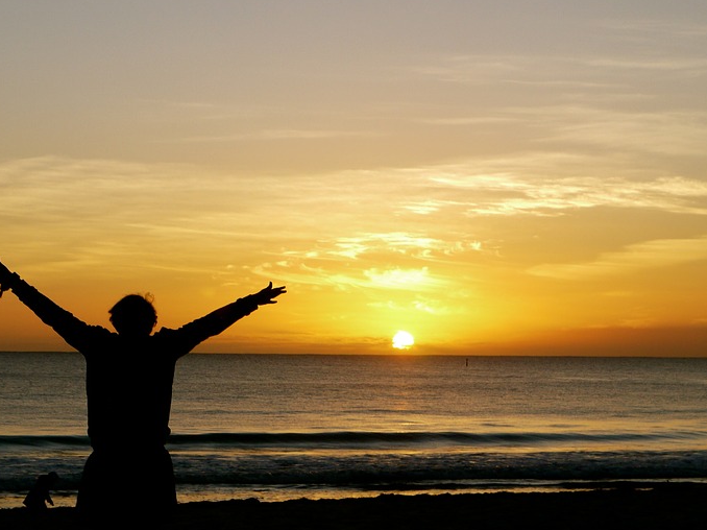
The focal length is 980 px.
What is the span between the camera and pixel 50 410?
60551 millimetres

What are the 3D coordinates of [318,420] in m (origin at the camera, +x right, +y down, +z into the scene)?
(-1.94, 8.63, 53.97)

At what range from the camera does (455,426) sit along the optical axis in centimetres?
5004

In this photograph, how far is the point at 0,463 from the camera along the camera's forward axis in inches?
1166

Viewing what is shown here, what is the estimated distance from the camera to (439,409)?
66.6m

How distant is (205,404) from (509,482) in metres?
44.9

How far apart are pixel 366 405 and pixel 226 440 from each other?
32869mm

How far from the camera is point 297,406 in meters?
69.0

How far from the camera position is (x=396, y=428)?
159 feet

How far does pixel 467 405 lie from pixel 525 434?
27863 mm

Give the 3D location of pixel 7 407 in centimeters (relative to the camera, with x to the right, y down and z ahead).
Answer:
(-2273, 935, 6288)

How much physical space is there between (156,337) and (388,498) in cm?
1135

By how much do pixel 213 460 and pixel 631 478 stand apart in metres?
12.4

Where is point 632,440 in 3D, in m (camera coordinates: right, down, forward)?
(11.83, 7.49, 42.33)

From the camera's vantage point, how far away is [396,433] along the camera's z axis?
44.5 metres

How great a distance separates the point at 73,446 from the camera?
1431 inches

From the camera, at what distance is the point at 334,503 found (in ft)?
51.5

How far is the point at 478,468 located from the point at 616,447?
1226 centimetres
